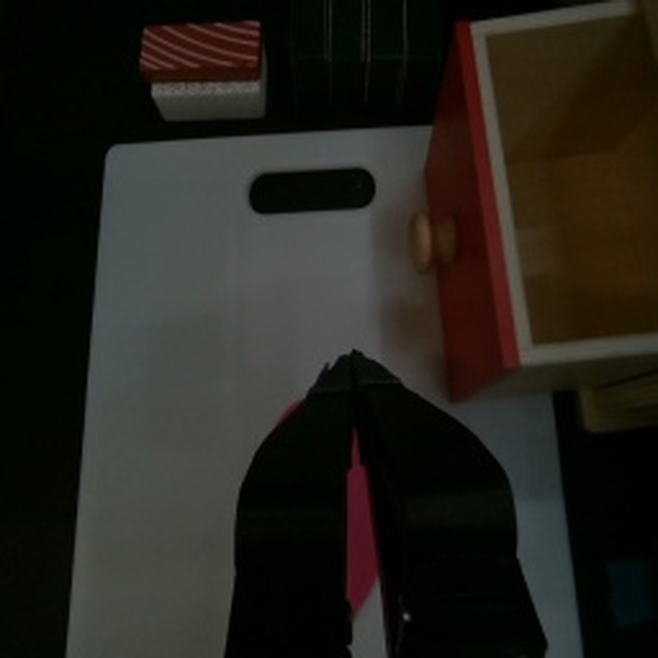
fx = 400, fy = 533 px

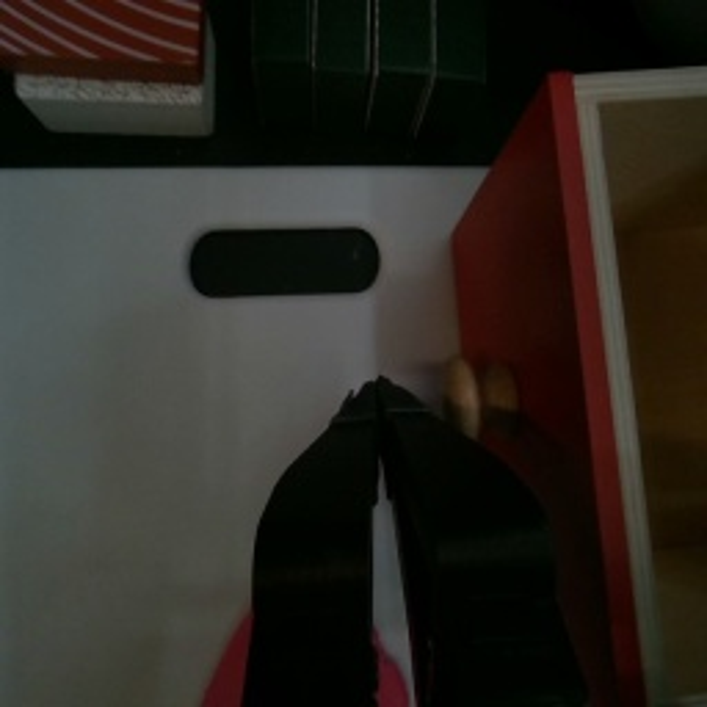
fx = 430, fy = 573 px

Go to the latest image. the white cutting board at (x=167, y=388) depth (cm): 18.6
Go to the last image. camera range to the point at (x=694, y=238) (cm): 20.4
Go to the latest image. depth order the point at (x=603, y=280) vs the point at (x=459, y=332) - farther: point at (x=459, y=332)
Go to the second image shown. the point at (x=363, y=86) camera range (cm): 18.1
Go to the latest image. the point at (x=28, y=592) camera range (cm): 17.3
